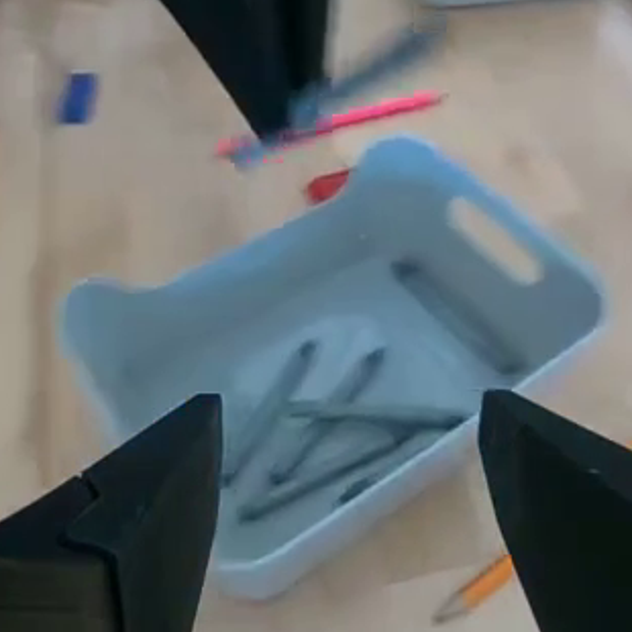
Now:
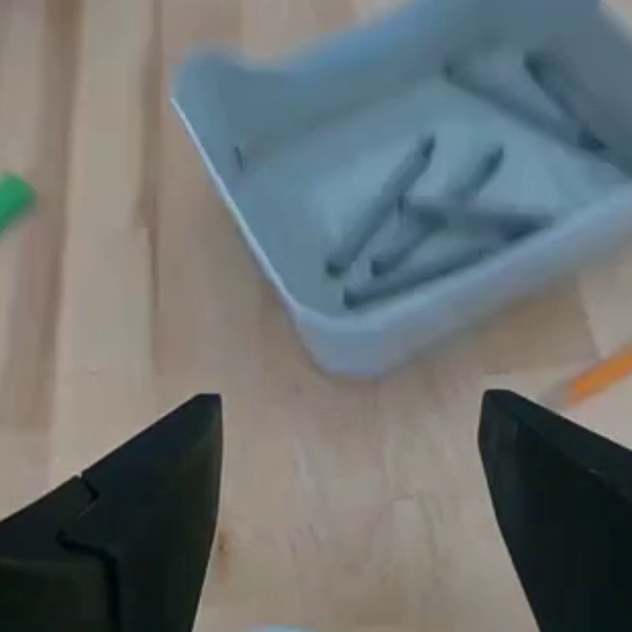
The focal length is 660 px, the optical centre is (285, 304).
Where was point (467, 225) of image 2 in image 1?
[359, 425]
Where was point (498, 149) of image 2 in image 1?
[378, 350]
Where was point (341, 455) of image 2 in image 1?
out of view
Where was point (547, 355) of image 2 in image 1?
[445, 557]
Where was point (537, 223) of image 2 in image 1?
[426, 421]
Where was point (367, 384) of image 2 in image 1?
[271, 606]
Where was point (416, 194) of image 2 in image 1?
[303, 399]
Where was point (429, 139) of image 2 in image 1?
[309, 342]
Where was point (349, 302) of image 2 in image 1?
[248, 519]
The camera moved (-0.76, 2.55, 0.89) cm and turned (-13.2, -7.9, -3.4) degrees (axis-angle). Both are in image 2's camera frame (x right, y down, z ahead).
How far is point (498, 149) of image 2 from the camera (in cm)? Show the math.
Same point in image 1: (378, 350)
Lens distortion: small
Corrected for the turn = (378, 350) rotated by (13.2, 7.9, 3.4) degrees = (477, 204)
Parallax in y = 204 − 149 = 55 px
Pixels from centre = 204 − 304 = -100 px
Depth = (focal length × move down − pixels from centre × move ahead) / parallax = (660 × 2.55 − (-100) × 0.89) / 55 = (1683 − (-89)) / 55 = 1772 / 55 = 32.2 cm
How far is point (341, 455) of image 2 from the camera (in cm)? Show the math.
Same point in image 1: out of view, so can't triangulate
Depth by eye ≈ 26.8 cm
